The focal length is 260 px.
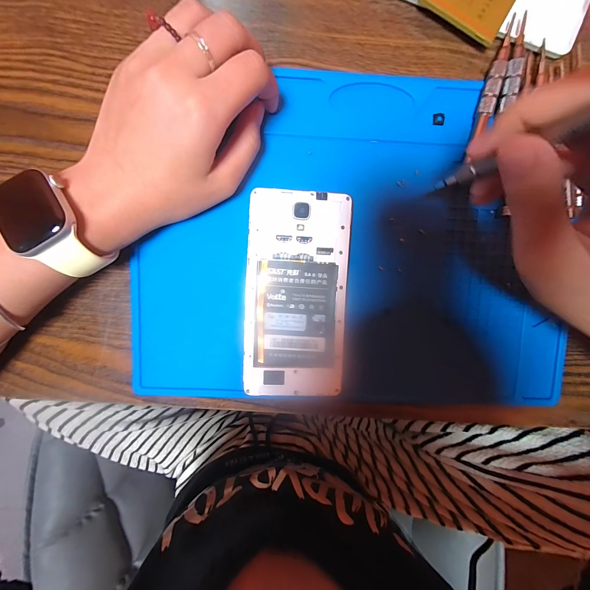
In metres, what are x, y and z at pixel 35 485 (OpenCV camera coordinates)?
(-0.365, 0.267, 0.372)

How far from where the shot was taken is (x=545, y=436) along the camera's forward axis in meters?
0.255

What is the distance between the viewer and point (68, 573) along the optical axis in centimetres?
37.2

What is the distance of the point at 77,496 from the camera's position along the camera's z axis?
38.9 centimetres

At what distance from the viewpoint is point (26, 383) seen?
19.4cm

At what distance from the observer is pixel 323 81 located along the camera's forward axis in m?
0.177

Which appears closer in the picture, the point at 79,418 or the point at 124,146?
the point at 124,146

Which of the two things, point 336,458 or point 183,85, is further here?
point 336,458

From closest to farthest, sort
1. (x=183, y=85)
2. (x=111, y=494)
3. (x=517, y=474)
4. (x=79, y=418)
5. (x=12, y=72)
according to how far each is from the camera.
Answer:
(x=183, y=85), (x=12, y=72), (x=517, y=474), (x=79, y=418), (x=111, y=494)

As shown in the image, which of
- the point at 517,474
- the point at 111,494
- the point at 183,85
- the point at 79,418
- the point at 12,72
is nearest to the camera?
the point at 183,85

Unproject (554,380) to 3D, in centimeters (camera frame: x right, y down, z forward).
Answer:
(19.9, 6.6, 20.3)

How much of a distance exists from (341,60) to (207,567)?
13.53 inches

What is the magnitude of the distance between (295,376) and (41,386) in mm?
187

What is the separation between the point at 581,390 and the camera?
207 mm

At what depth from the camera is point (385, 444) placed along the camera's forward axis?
1.202ft

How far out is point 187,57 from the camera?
0.124 meters

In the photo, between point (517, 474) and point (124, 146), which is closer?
point (124, 146)

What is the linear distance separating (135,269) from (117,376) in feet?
0.264

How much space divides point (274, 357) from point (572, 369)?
23.3 cm

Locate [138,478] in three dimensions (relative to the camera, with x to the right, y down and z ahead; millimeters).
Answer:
(-268, 314, 453)

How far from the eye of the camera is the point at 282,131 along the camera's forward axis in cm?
18.0

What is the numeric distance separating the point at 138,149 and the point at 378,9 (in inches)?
7.21

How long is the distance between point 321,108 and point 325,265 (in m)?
0.105
